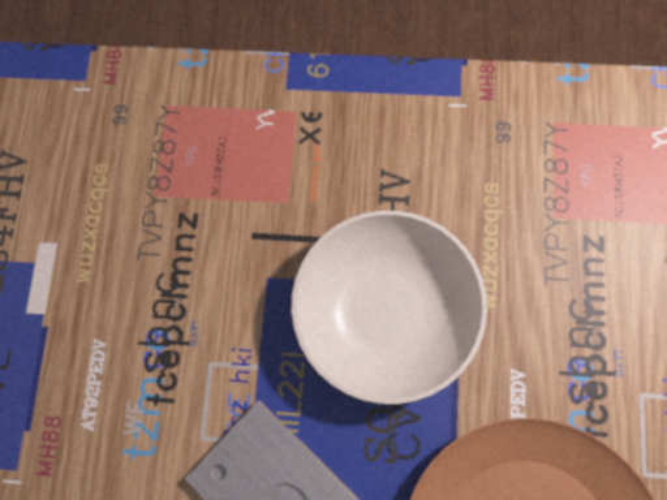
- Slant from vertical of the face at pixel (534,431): 58°
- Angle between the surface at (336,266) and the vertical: 45°
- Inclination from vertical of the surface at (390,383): 38°
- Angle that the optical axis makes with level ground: 76°
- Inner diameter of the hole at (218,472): 0.011 meters
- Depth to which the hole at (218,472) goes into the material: 0.006 meters
